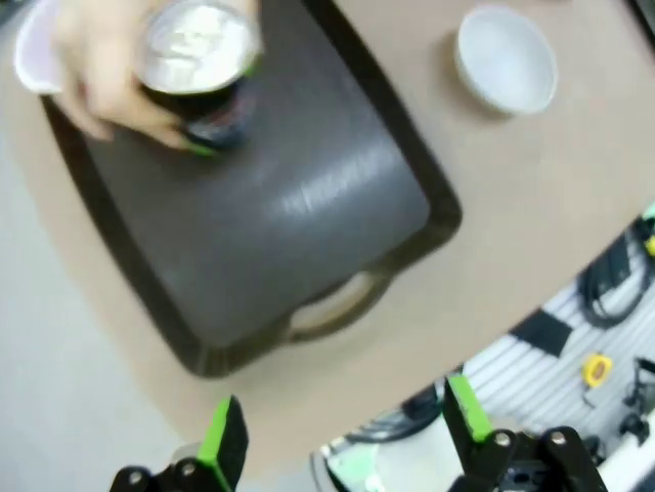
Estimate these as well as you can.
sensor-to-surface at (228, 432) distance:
10.4 cm
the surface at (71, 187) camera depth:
28.7 cm
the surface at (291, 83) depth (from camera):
29.8 cm
